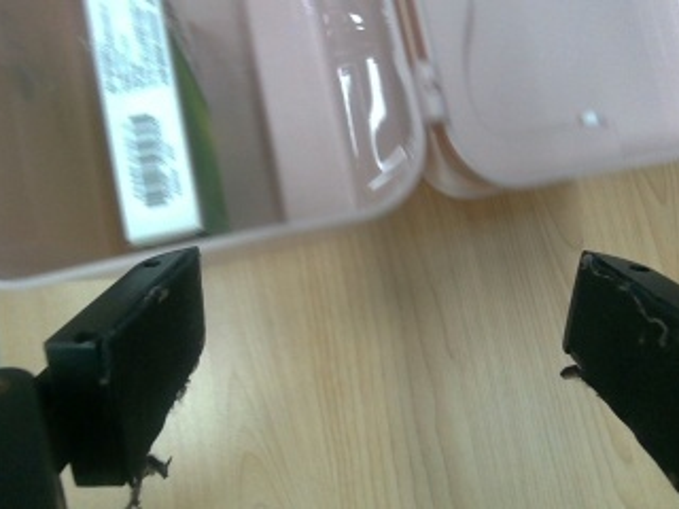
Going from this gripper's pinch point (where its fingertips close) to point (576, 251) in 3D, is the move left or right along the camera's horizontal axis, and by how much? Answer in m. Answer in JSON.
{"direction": "right", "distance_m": 0.141}

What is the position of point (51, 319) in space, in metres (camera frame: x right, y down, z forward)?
(-0.167, 0.038, 0.266)

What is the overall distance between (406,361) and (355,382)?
33mm

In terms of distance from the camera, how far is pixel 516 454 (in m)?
0.283

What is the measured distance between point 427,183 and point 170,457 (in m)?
0.224

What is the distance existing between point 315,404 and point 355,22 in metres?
0.233

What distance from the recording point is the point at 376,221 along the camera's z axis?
28.2 cm

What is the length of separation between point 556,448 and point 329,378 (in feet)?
0.486

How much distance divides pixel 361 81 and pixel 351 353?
165 mm

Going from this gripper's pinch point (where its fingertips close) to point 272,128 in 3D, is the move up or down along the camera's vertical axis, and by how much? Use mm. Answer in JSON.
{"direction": "up", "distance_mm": 82}

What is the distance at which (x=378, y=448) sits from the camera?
277mm

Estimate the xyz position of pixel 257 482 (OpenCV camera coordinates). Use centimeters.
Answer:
(-4.8, 13.4, 27.1)

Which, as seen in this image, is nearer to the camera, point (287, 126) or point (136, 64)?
point (136, 64)

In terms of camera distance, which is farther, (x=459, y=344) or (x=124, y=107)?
(x=459, y=344)

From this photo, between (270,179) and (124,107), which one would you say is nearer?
(124,107)

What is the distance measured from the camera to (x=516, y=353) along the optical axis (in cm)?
28.5

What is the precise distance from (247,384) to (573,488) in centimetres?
21.2

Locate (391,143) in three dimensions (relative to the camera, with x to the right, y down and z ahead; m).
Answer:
(0.031, -0.067, 0.278)

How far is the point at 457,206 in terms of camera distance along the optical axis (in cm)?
28.6

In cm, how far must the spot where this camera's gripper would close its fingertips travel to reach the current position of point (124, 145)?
12.1

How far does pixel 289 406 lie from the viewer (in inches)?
10.79

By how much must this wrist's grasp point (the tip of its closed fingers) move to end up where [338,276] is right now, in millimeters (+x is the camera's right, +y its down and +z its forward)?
(-9, 7, 167)

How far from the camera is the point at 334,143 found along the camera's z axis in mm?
279

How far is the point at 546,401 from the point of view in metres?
0.286

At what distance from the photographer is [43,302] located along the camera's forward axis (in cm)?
26.6
